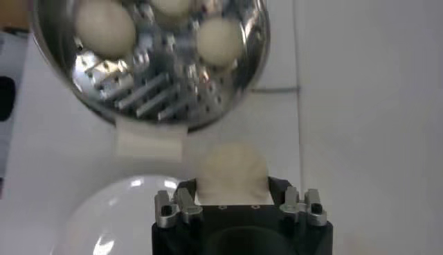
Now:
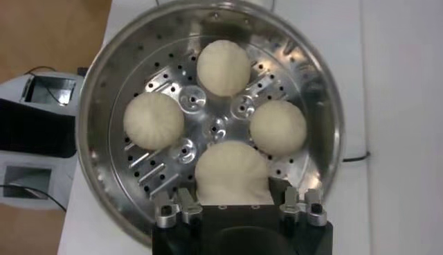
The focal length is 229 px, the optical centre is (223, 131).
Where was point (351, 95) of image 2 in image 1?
[284, 42]
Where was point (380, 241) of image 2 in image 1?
[306, 157]
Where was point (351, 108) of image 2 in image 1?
[284, 52]
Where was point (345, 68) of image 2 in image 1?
[279, 19]
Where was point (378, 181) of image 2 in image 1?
[305, 110]
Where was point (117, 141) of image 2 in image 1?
[69, 43]
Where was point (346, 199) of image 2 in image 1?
[280, 125]
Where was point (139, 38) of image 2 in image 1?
out of view
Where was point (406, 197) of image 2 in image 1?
[325, 123]
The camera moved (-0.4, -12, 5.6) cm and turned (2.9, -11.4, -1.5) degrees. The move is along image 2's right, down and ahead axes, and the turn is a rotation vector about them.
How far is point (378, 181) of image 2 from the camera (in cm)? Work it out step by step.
Same point in image 1: (305, 110)
Lens distortion: small
Corrected for the turn = (305, 110) rotated by (-2.9, 11.4, 1.5) degrees = (361, 123)
Disparity in y = 123 - 181 = -58 px
Pixels from centre = 123 - 131 = -8 px
Depth = (focal length * move down - pixels from centre * move ahead) / disparity = (229 * (-12) - (-8) * 5.6) / (-58) = (-2748 - (-44.8)) / (-58) = -2703.2 / (-58) = 46.6 cm
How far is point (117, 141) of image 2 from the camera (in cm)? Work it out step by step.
Same point in image 1: (69, 43)
Lens distortion: small
Corrected for the turn = (69, 43) rotated by (-2.9, 11.4, 1.5) degrees = (132, 61)
Disparity in y = 61 - 141 = -80 px
Pixels from centre = 61 - 131 = -70 px
Depth = (focal length * move down - pixels from centre * move ahead) / disparity = (229 * (-12) - (-70) * 5.6) / (-80) = (-2748 - (-392)) / (-80) = -2356 / (-80) = 29.4 cm
